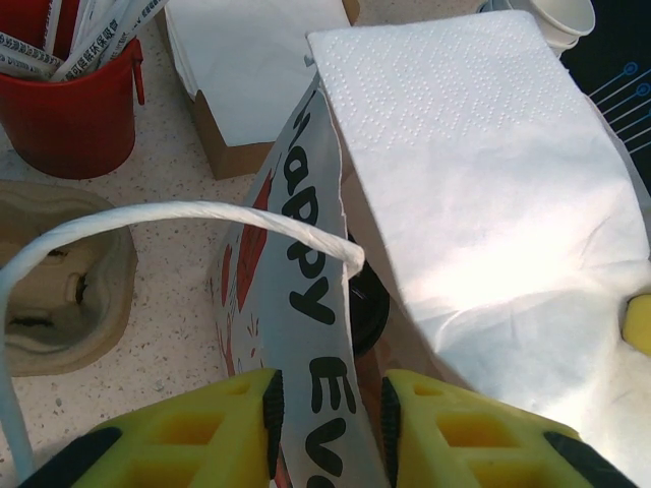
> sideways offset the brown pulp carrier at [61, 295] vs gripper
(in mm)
Left 173 mm.
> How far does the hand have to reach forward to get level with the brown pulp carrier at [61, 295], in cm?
Approximately 13.9 cm.
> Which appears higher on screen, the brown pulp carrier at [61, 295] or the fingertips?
The brown pulp carrier at [61, 295].
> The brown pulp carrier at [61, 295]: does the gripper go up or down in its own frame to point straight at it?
Down.
